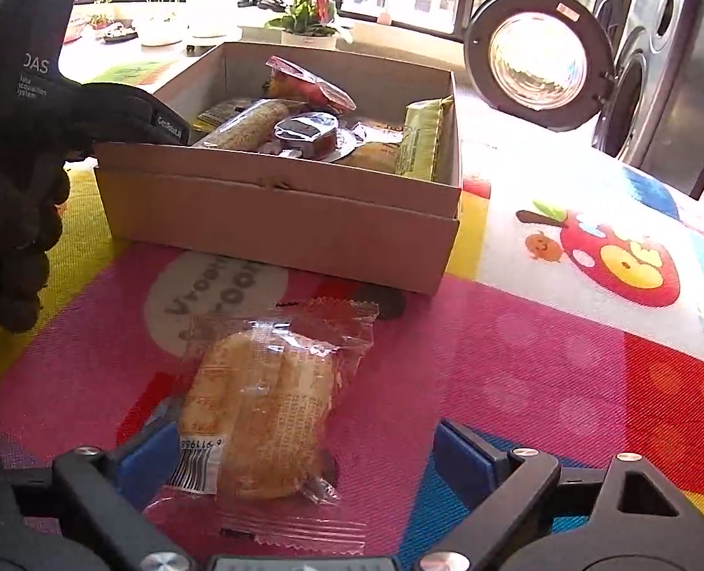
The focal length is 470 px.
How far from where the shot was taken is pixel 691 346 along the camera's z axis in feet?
0.860

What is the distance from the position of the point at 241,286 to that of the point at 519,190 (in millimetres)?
238

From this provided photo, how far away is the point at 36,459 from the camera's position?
0.529ft

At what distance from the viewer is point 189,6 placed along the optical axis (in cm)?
201.8

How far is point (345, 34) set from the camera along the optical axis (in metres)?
1.980

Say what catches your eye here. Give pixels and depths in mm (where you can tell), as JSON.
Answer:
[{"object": "box", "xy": [285, 215], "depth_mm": 243}, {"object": "clear-wrapped pastry", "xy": [259, 406]}]

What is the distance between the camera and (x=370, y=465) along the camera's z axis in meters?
0.188

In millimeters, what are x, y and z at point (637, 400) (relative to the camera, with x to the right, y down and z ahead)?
(162, 61, 226)

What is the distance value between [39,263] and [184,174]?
0.293 feet

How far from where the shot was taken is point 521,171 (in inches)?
15.31

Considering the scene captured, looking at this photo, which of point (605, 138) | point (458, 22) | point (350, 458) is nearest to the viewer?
point (350, 458)

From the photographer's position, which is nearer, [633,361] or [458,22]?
[633,361]

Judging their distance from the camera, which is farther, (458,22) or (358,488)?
(458,22)

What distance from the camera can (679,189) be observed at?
0.669 m

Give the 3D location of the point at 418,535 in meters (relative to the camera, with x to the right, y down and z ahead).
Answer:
(0.028, 0.097, 0.167)

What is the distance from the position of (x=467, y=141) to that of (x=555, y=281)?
18.3cm

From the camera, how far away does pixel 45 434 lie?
171mm

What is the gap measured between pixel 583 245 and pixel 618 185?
141 millimetres
